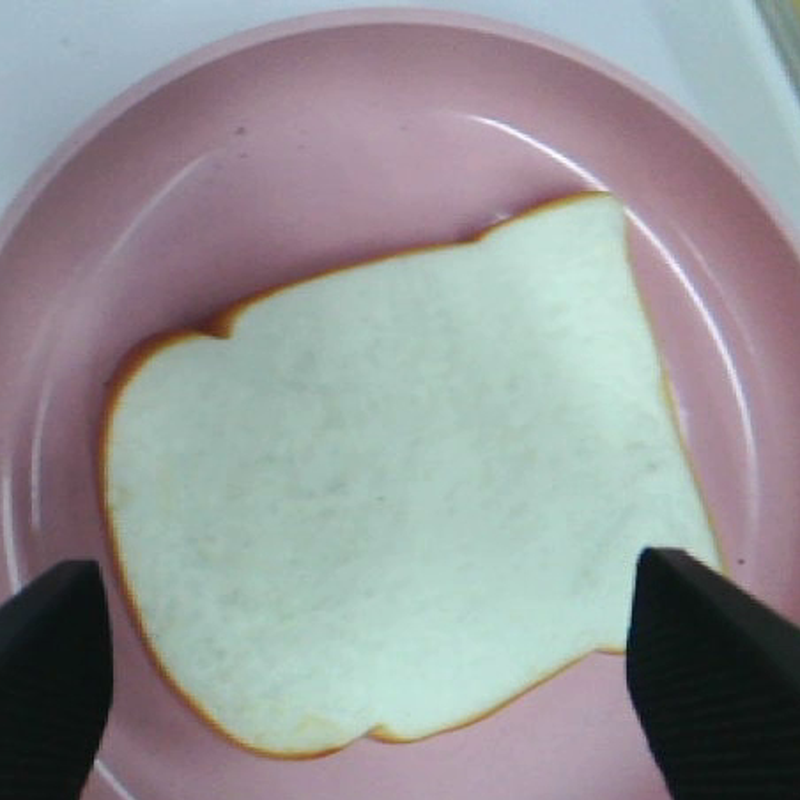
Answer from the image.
Q: Vertical direction only, in the image: which way is the bread slice from the plate at (x=310, y=146), up or down?
[A] down
[B] up
A: A
Q: Compared with 57 millimetres, is the bread slice narrower?
[A] No
[B] Yes
A: A
